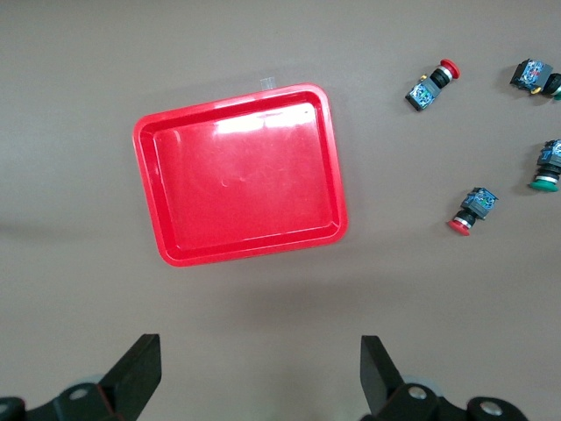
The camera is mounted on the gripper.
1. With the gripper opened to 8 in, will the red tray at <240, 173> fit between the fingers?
No
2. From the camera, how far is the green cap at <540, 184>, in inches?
21.3 in
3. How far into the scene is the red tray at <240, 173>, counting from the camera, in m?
0.587 m
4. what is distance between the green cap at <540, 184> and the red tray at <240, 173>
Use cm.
48.9 cm
